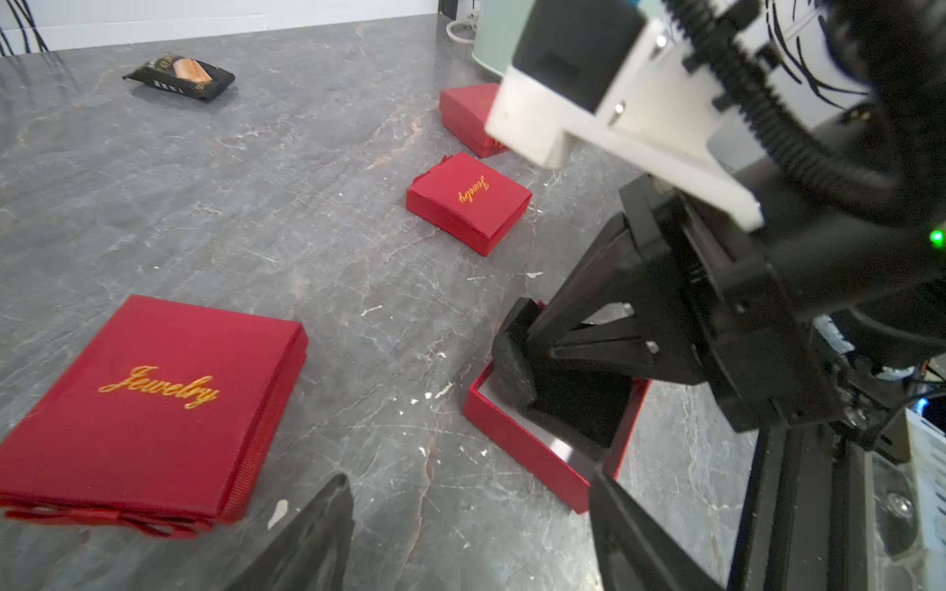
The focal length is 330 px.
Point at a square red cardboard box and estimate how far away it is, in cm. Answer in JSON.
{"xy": [464, 198], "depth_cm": 29.1}
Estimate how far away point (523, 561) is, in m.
0.162
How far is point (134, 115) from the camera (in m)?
0.307
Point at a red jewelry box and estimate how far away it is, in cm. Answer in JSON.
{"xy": [139, 448], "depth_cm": 13.1}
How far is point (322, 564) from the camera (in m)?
0.077
